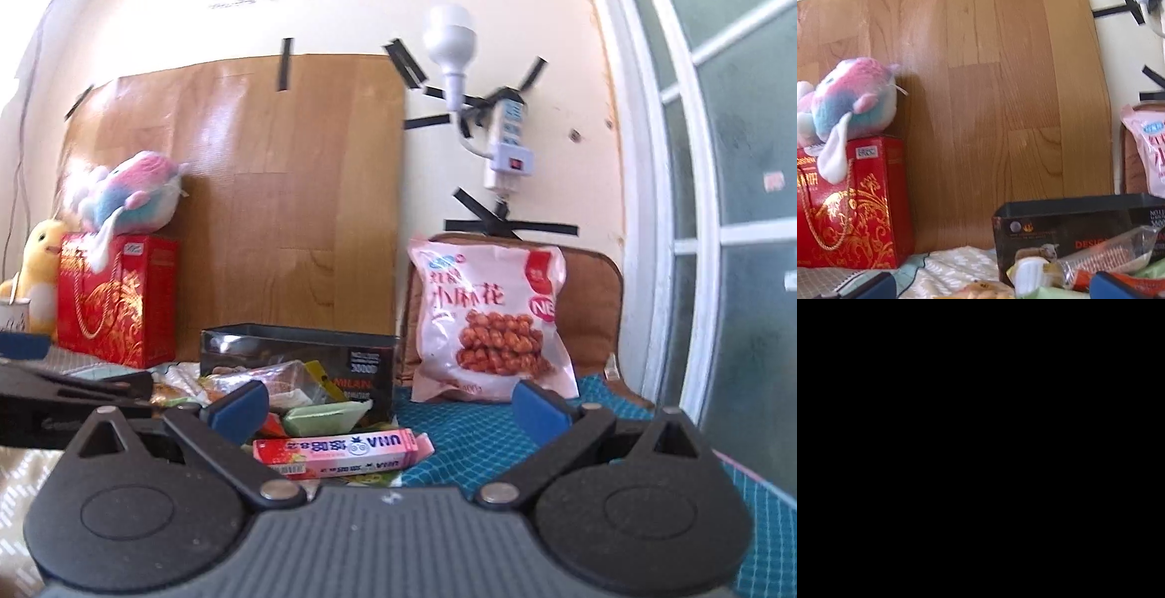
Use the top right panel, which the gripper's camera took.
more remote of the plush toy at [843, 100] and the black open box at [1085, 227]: plush toy
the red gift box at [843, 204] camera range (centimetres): 42.4
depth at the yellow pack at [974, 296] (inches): 8.9
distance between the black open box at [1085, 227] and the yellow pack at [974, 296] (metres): 0.137
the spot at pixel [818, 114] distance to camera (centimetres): 39.8
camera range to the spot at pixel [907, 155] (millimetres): 528
